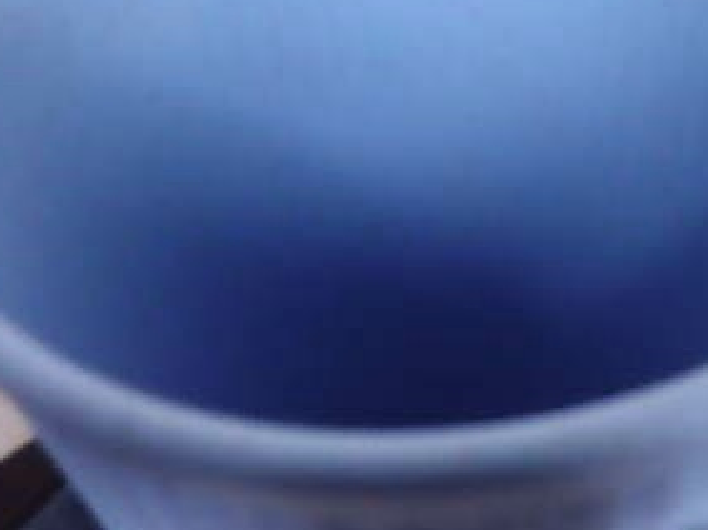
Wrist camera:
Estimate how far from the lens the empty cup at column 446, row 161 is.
Approx. 5.2 in.
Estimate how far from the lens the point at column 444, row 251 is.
Approx. 5.6 in.
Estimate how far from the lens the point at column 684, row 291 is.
Approx. 4.9 in.
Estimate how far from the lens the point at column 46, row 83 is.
Approx. 3.9 in.
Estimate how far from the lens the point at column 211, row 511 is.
Approx. 2.6 in.
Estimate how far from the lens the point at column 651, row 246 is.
Approx. 5.0 in.
